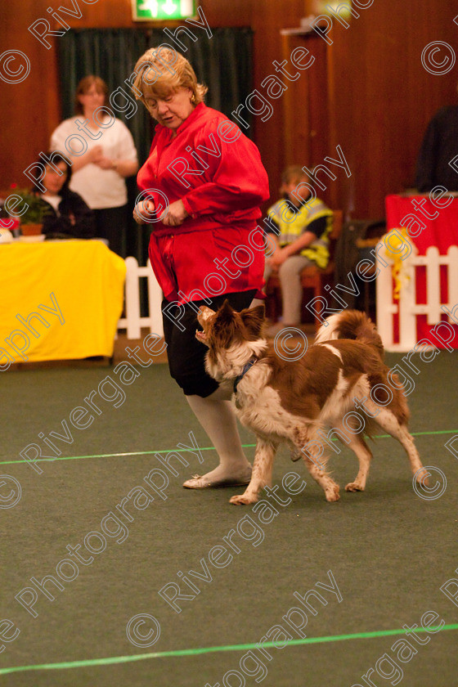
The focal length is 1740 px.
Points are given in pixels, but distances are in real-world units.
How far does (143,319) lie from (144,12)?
14.9ft

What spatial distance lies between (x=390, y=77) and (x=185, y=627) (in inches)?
463

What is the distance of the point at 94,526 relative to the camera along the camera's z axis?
18.7ft

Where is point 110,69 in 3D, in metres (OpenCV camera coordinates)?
(-1.08, -2.49, 15.82)

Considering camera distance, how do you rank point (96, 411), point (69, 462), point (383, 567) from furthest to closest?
point (96, 411) > point (69, 462) > point (383, 567)

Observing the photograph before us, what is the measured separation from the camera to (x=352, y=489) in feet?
21.0

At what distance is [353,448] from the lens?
6.48 meters

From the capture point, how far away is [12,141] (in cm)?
1628

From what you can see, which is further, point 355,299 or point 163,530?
point 355,299

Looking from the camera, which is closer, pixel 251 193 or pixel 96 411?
pixel 251 193

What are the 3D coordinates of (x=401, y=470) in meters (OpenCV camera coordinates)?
(0.69, 0.51, 6.93)

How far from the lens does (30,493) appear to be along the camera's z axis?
21.3 feet

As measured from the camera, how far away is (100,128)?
1451 cm

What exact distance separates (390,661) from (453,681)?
8.8 inches

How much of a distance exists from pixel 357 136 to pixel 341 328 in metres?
8.99

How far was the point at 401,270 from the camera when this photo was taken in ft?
40.8

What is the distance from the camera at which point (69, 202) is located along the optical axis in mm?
13187

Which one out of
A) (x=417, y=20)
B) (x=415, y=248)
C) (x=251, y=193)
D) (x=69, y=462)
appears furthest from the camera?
(x=417, y=20)

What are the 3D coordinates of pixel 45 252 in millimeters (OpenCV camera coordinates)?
(-1233, -613, 11711)

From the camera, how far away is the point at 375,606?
431cm

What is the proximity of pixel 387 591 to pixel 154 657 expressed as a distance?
0.89 metres

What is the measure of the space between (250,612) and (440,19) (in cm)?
1178

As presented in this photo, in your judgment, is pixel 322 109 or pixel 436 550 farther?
pixel 322 109
